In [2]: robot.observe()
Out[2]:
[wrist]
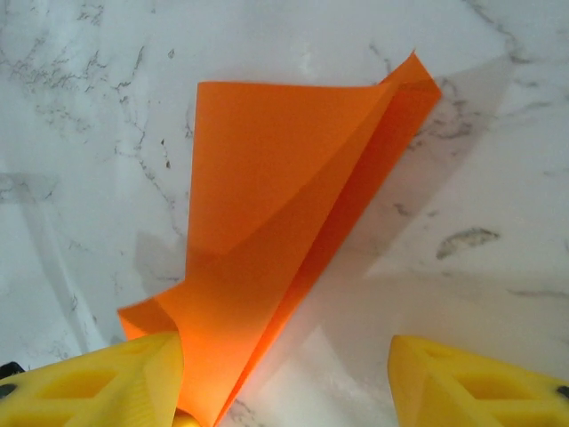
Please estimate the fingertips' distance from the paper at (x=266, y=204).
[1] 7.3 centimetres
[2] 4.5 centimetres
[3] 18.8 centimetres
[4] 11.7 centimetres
2
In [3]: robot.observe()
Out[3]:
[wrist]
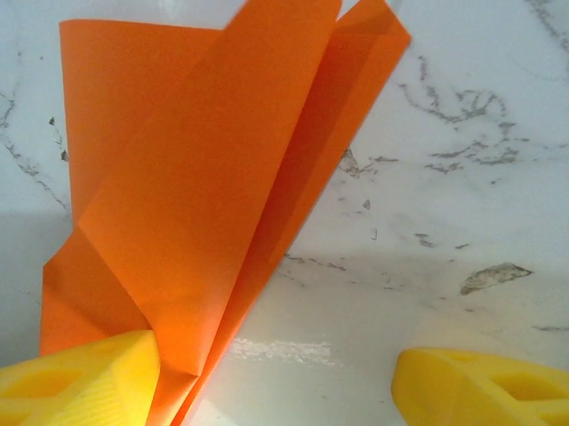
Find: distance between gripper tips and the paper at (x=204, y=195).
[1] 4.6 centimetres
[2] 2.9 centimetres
1
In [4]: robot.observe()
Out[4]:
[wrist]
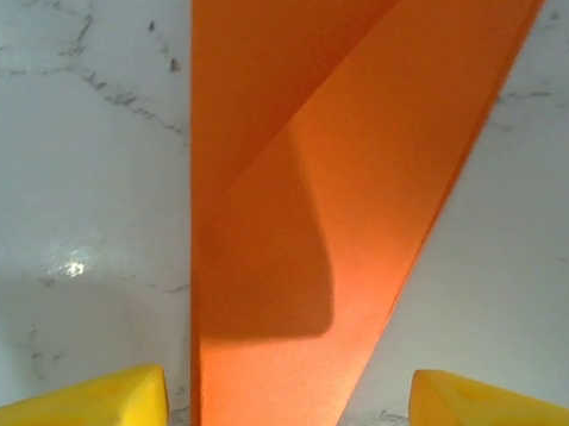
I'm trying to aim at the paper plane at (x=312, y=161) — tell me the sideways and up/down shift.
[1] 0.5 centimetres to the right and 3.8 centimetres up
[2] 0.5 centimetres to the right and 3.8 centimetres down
1
